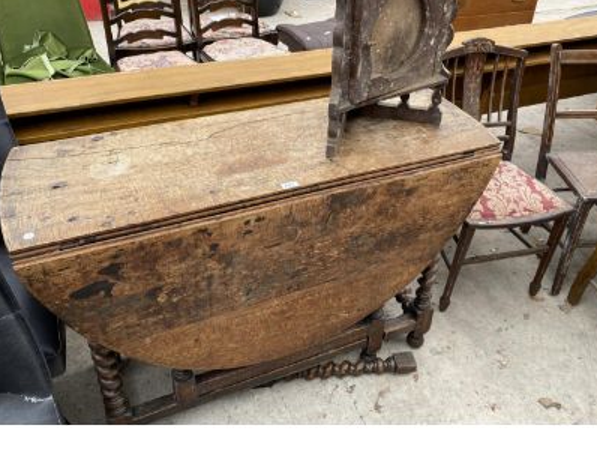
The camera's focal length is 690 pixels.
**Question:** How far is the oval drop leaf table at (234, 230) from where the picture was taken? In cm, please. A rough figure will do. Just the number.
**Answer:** 175

